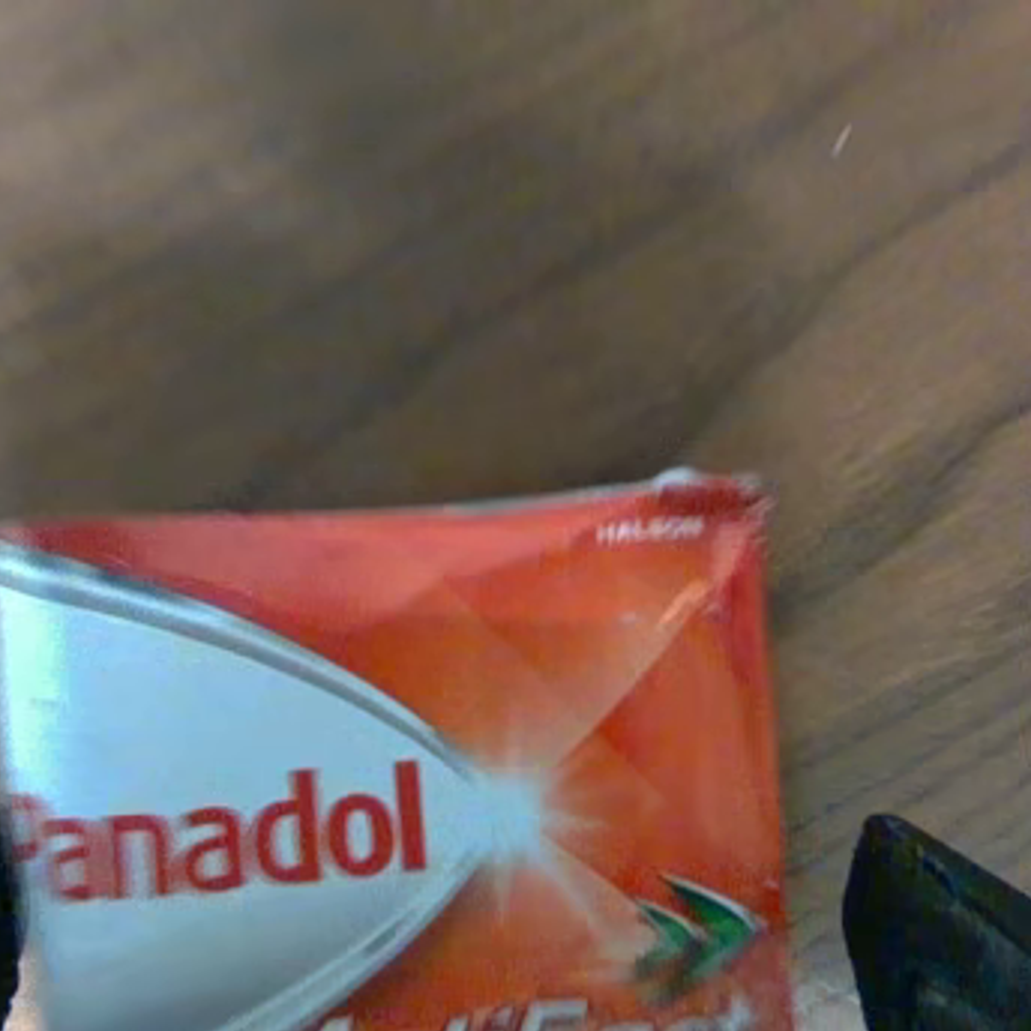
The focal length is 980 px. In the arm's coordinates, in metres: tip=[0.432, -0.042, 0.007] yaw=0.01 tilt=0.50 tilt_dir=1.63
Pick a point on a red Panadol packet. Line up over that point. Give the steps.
Red Panadol packet: pixel (388, 732)
Going straight down, the gripper lands at: (432, 892)
Error right in the picture: about -0.004 m
Error up in the picture: about 0.018 m
Picture right, in the arm's axes = (cos(yaw), sin(yaw)) = (cos(0.01), sin(0.01)) = (1.000, 0.010)
Picture up, in the arm's axes = (-sin(yaw), cos(yaw)) = (-0.010, 1.000)
Move = error right * picture right + error up * picture up = -0.004 * (1.000, 0.010) + 0.018 * (-0.010, 1.000) = (-0.004, 0.018) m
Target = tip + move = (0.432, -0.042) + (-0.004, 0.018) = (0.428, -0.024) m
Length of the move = sqrt((-0.004)^2 + 0.018^2) = 0.018 m
Lined up already (within 0.02 m)? 0.018 < 0.02, so yes
